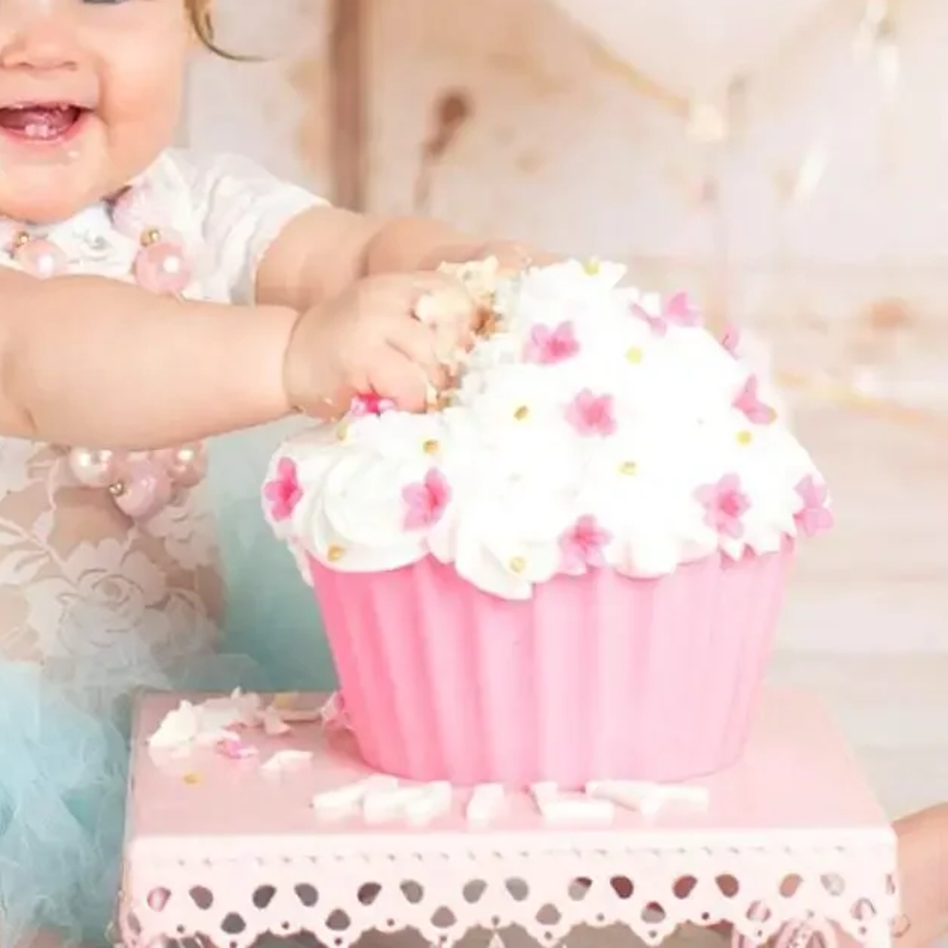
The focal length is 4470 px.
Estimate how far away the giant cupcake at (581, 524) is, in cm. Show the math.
Opposite edges: (263, 510), (831, 510)
Real size ~ 16.3 cm
Size in pixels = 831 - 263 = 568 px
Depth = focal length * real size / size in pixels = 4470 * 16.3 / 568 = 128.3 cm
